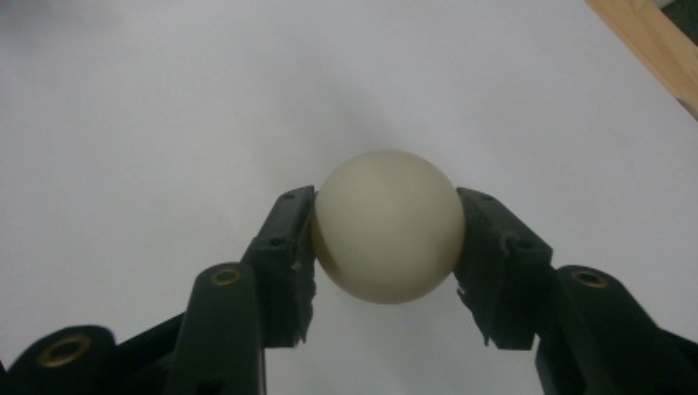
Q: Wider than 3.3 inches? I mean the white ball at column 389, row 218.
A: No
B: Yes
A: A
